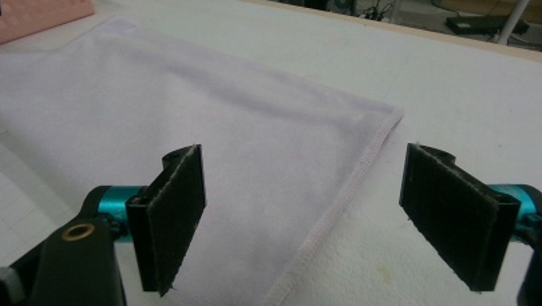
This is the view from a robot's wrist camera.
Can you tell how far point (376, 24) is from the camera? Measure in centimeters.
It's about 38.4cm away.
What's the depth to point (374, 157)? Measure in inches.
It's about 8.4in away.
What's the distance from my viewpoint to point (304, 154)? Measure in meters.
I'd say 0.217m.
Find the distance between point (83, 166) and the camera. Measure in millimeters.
Approximately 215mm.
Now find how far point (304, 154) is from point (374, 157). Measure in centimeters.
Around 5.1cm.
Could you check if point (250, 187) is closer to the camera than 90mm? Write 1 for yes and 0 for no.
0
